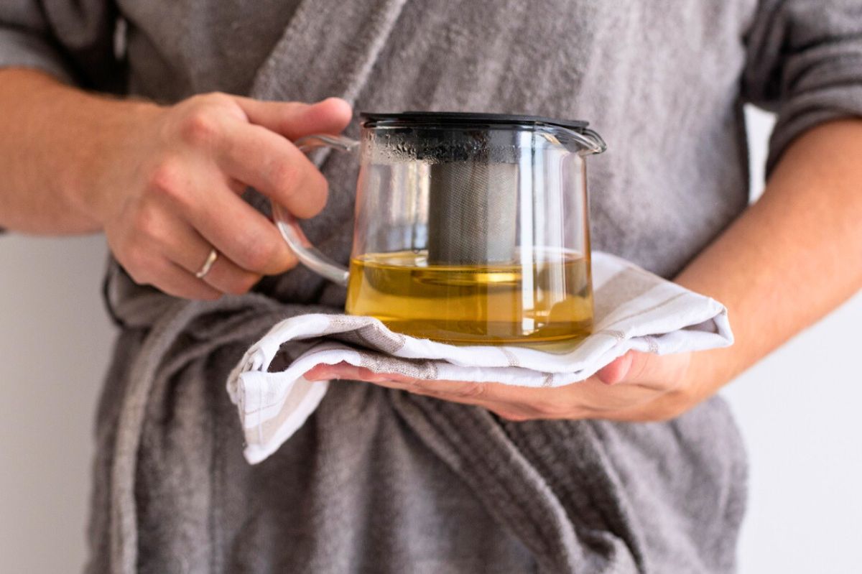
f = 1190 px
[request] Report the depth value at the black teapot lid at pixel (461, 120). Report lengths in m. Use a full sentence.
[reply] The range from the camera to the black teapot lid at pixel (461, 120) is 0.553 m.
[request] which one is more distant the point at (226, 116) or the folded cloth at pixel (424, 358)
Use a full sentence.
[reply] Between the point at (226, 116) and the folded cloth at pixel (424, 358), the object deeper in the scene is the point at (226, 116).
[request] Find the depth of the glass teapot at pixel (466, 225). Report lengths in m. Use a full sentence.
[reply] The z-distance from the camera to the glass teapot at pixel (466, 225) is 0.575 m.
[request] How far into the scene is the point at (738, 249), counting from the camera, in m? Use a full sentence.
[reply] The estimated depth of the point at (738, 249) from the camera is 0.745 m.
[request] Straight-line distance, the point at (738, 249) to the black teapot lid at pixel (461, 120), in m? Use a full sentence.
[reply] distance from the point at (738, 249) to the black teapot lid at pixel (461, 120) is roughly 0.268 m
